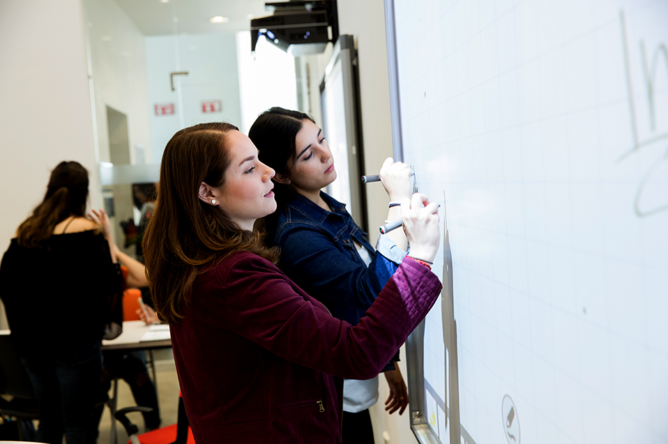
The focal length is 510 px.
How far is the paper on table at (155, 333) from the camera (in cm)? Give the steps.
Endpoints: (140, 339), (170, 336)
True size ≈ 15.8 cm
Size in pixels = √((170 − 140)² + (339 − 336)²) = 30 px
Distance from the camera = focal length × true size / size in pixels = 510 × 15.8 / 30 = 268.6 cm
